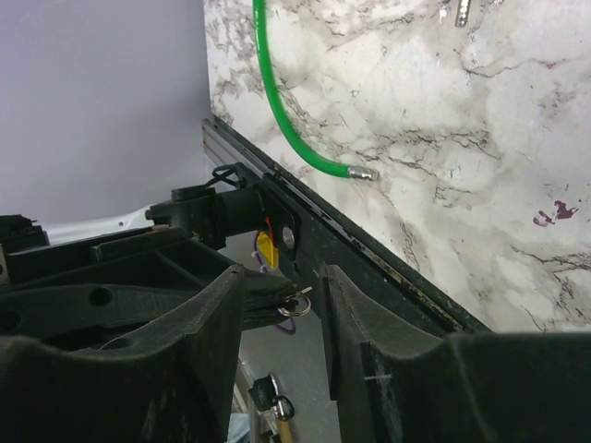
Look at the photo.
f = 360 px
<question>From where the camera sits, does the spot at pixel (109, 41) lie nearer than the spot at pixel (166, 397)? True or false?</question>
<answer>false</answer>
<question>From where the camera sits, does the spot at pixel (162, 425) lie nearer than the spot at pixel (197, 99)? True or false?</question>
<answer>true</answer>
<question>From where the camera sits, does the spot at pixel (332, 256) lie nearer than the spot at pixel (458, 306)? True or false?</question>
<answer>false</answer>
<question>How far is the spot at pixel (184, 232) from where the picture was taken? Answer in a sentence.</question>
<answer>Looking through the camera, the spot at pixel (184, 232) is about 211 mm away.</answer>
